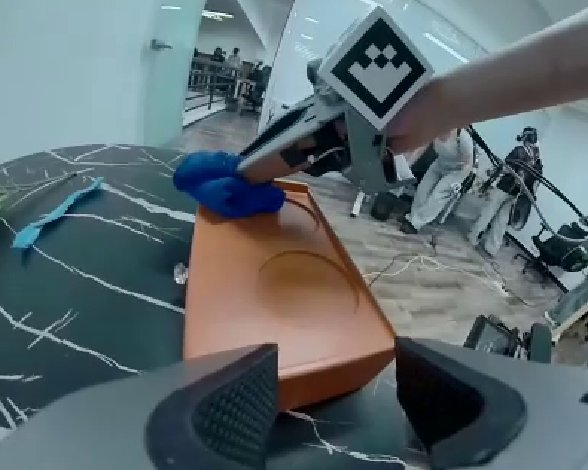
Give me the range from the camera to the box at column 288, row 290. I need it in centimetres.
16

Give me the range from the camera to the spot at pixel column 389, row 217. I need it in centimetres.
228

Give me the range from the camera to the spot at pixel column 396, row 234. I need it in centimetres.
202

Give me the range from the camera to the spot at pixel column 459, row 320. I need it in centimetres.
126

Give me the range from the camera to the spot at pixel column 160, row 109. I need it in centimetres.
180

